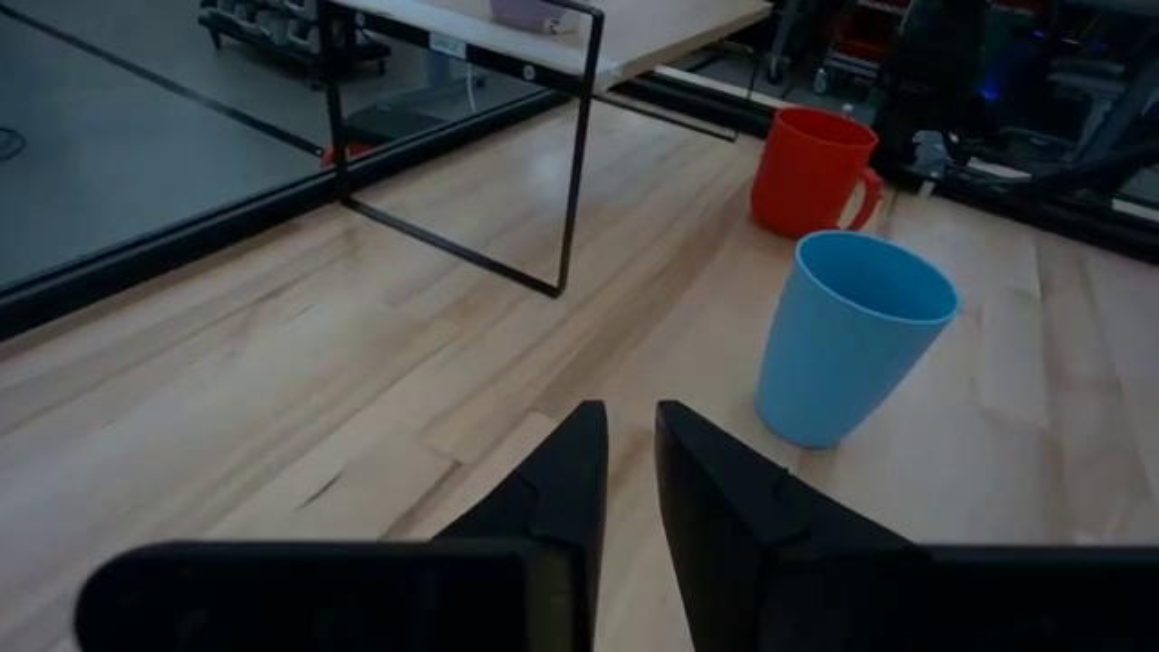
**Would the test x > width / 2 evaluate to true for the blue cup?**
Yes

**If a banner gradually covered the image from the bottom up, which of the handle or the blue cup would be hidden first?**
The blue cup

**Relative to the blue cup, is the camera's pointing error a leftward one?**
Yes

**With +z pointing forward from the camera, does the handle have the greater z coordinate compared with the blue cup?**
Yes

